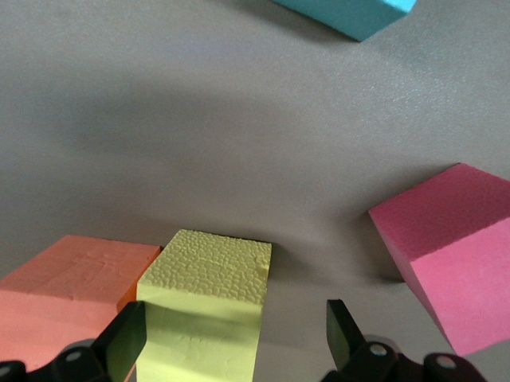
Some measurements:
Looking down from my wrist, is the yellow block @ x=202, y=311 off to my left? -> yes
